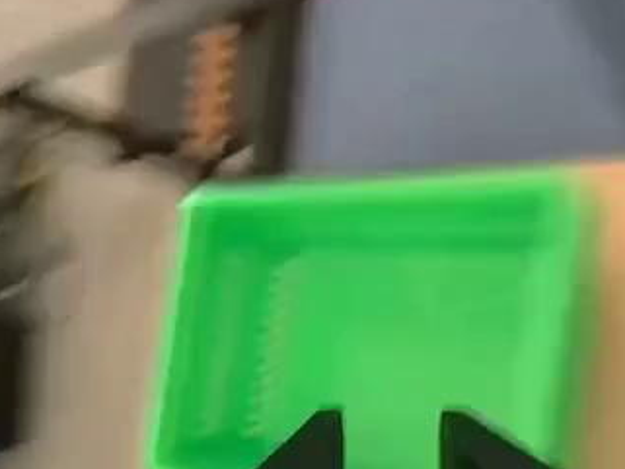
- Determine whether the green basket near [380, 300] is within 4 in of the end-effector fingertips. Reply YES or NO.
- NO
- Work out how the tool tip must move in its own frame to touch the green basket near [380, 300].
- right by 0.3 in / down by 0.8 in / forward by 5.9 in
